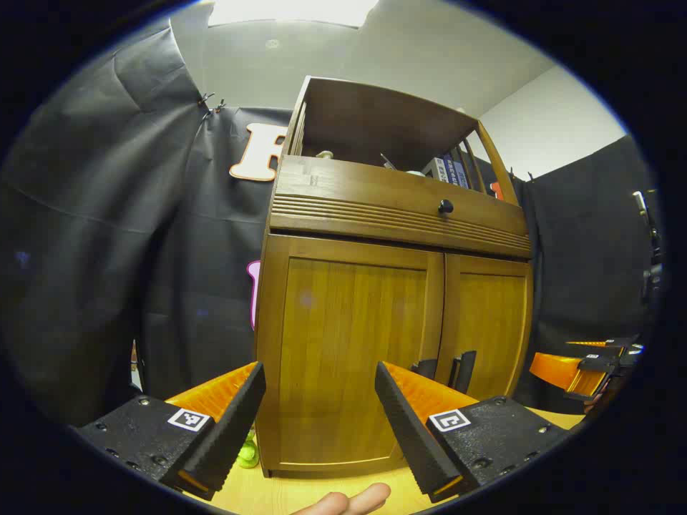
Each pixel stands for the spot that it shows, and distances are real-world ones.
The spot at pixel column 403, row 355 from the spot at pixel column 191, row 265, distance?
Close to 0.626 m.
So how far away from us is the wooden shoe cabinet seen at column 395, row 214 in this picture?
The camera is 0.334 m from the wooden shoe cabinet seen at column 395, row 214.
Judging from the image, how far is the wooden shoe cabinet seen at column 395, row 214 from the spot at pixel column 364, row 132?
~0.525 m
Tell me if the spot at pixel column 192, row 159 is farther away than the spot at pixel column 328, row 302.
Yes.
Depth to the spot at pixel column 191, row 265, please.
Maybe 0.577 m.
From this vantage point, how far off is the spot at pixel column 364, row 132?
Close to 0.668 m.
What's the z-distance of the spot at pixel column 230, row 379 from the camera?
Around 0.105 m.
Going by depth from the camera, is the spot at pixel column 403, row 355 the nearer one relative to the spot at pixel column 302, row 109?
Yes.
